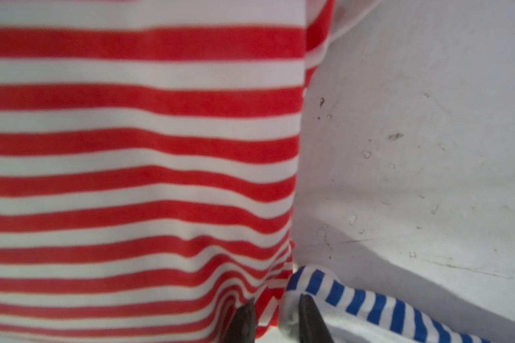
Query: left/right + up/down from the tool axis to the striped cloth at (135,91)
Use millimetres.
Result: 29 left, then 82 up
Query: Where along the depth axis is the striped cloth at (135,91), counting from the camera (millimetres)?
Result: 47
